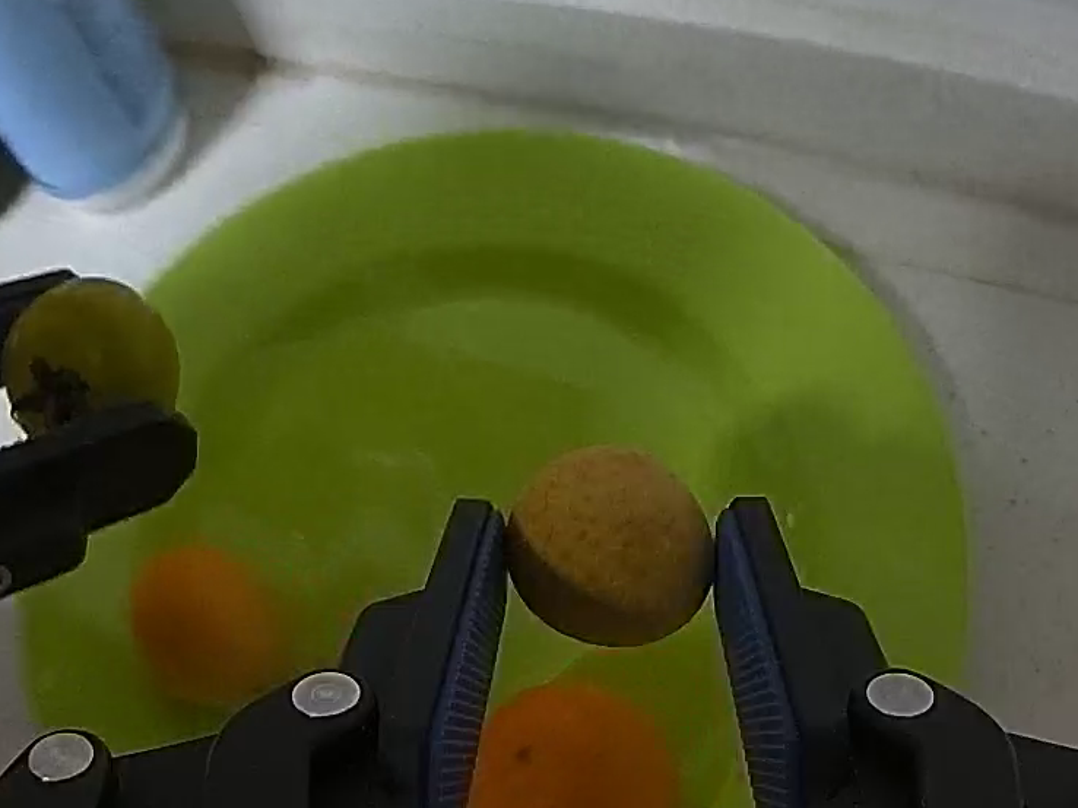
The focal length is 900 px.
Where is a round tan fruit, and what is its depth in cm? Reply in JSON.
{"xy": [612, 542], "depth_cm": 11.2}
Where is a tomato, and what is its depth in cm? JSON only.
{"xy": [94, 352], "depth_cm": 11.9}
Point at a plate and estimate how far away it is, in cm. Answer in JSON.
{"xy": [744, 272], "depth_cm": 21.6}
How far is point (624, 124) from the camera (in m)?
0.270
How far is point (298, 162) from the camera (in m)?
0.274
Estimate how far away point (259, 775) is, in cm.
6.5
